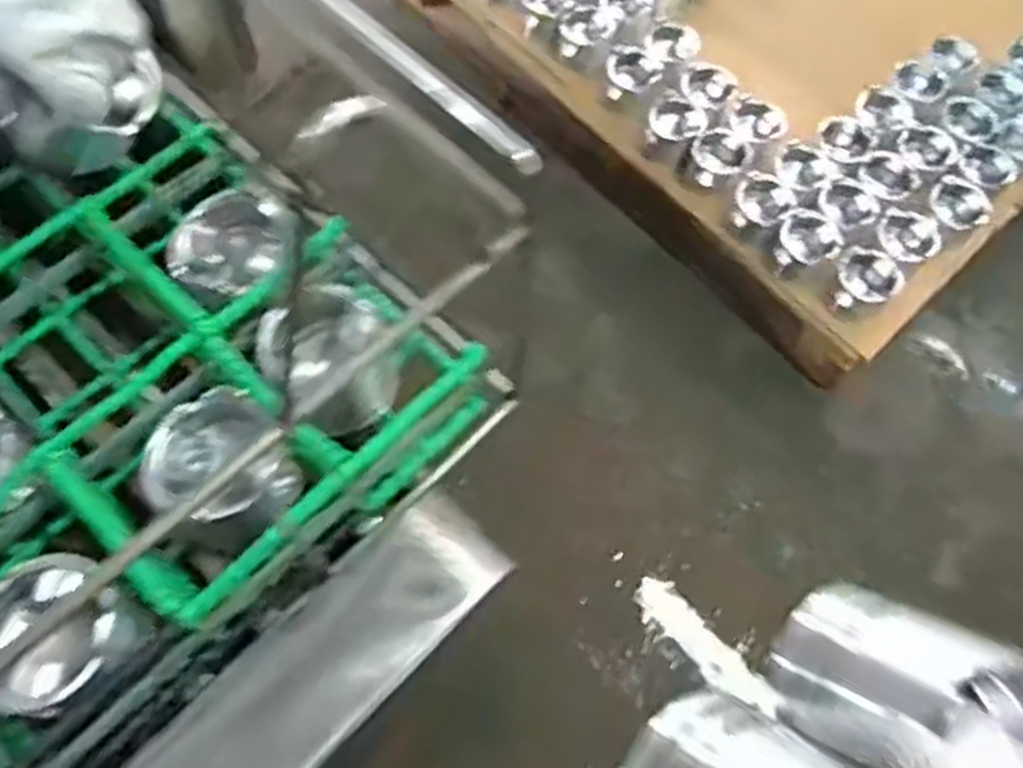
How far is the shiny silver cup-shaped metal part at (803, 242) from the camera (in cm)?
141.3
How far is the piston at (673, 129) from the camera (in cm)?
150.4
